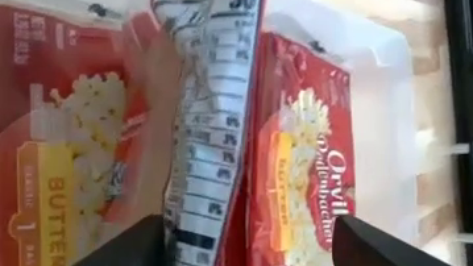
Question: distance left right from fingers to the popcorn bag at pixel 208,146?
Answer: Left: 10 mm

